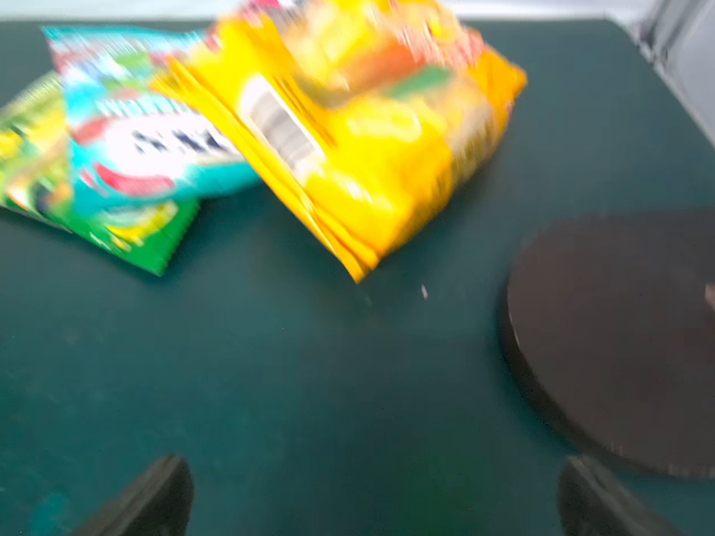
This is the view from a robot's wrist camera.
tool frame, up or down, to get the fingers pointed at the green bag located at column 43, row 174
It's up in the gripper's frame.
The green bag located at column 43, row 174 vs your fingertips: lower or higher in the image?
In the image, the green bag located at column 43, row 174 appears higher than the fingertips.
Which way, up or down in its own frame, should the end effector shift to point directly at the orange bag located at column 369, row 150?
It's up in the gripper's frame.
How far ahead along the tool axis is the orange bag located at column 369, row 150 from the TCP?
About 126 mm along the axis.
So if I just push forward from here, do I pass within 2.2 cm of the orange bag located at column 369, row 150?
no
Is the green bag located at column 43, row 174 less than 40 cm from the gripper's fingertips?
yes
